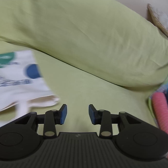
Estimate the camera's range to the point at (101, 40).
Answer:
about 0.375 m
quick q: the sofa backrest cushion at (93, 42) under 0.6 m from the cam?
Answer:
yes
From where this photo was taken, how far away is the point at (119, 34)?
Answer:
about 0.354 m
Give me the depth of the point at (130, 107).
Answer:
about 0.390 m
